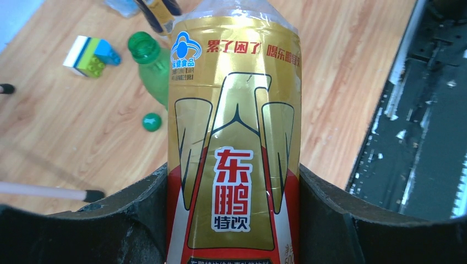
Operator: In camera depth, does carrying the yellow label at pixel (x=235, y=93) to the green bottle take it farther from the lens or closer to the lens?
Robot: farther
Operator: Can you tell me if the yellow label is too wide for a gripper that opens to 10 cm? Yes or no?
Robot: no
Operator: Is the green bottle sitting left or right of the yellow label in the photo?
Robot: left
